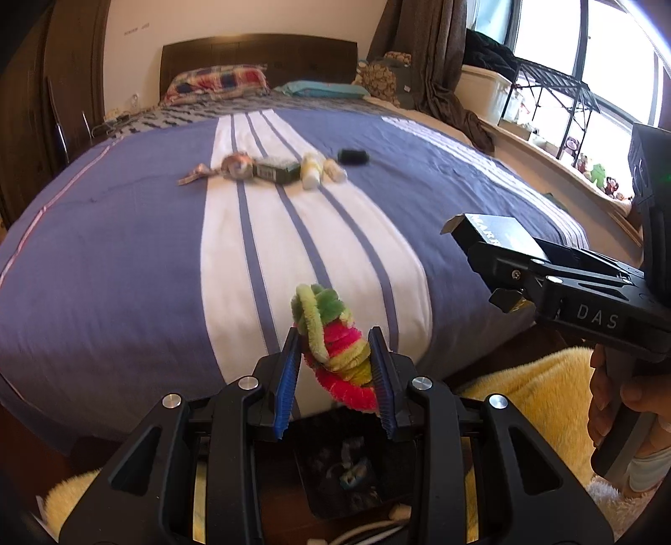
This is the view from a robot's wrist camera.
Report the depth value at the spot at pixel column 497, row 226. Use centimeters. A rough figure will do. 15
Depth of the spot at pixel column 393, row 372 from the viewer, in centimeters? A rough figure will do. 8
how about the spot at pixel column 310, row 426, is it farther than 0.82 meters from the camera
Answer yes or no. no
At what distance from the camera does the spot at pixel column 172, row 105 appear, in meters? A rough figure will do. 1.04
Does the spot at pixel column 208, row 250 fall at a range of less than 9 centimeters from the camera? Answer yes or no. no
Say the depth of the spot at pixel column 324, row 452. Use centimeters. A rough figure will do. 48
